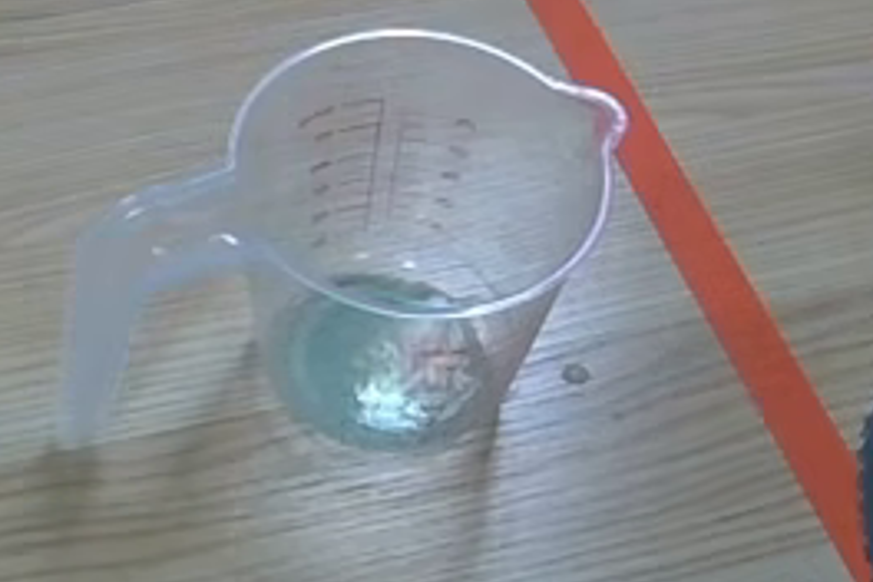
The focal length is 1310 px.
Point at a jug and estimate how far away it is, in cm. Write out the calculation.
Position in the image: (408, 196)
Edges: (340, 441), (344, 37)
Span in pixels = √((344 - 340)² + (441 - 37)²) = 404 px
Actual span ≈ 11.1 cm
Distance = focal length · actual span / span in pixels = 1310 · 11.1 / 404 = 36.0 cm
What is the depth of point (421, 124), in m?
0.36
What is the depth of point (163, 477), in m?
0.37
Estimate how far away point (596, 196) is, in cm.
31.6
